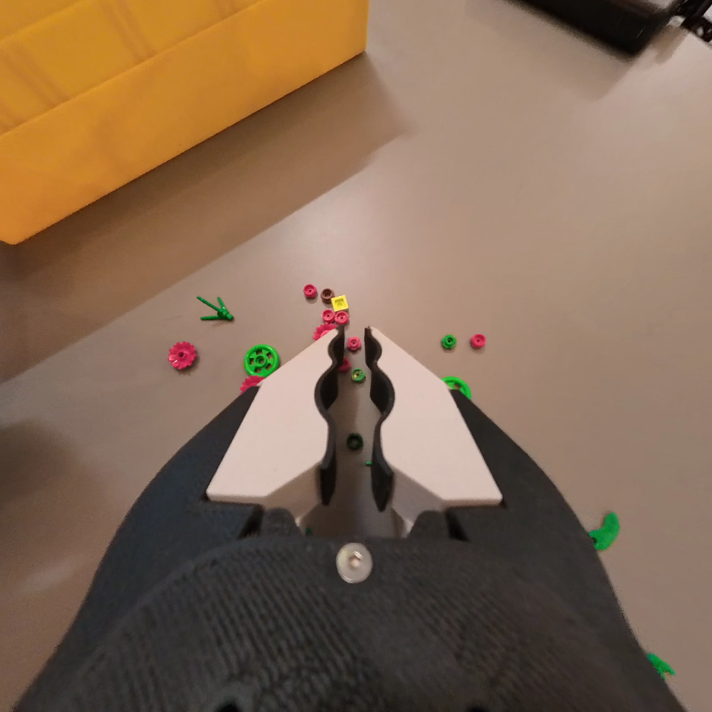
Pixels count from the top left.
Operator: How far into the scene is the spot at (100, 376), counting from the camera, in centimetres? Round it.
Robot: 17 cm
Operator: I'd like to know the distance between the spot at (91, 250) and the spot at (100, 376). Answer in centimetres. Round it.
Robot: 8 cm
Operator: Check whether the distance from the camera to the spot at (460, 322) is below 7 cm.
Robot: no
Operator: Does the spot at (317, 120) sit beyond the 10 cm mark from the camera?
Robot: yes
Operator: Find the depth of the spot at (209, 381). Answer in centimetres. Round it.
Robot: 16 cm
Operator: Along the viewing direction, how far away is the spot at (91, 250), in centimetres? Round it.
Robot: 18 cm
